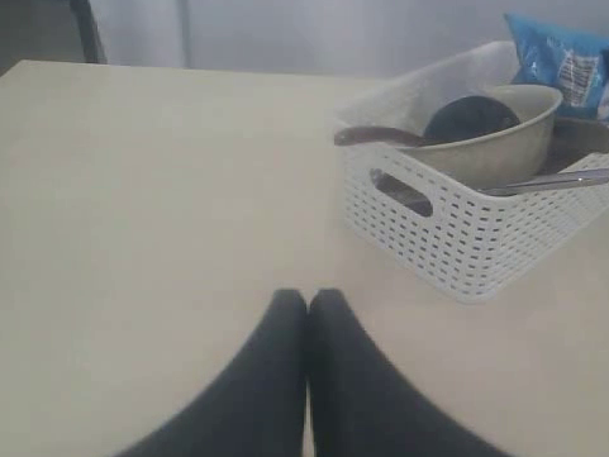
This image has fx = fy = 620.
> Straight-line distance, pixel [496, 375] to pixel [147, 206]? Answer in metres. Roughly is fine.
0.28 m
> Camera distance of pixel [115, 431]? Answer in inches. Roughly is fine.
13 in
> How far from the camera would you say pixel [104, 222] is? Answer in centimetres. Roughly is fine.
47 cm
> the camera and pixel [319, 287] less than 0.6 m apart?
Yes
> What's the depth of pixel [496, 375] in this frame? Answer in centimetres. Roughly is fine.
36 cm
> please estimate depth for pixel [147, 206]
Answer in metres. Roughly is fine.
0.49 m
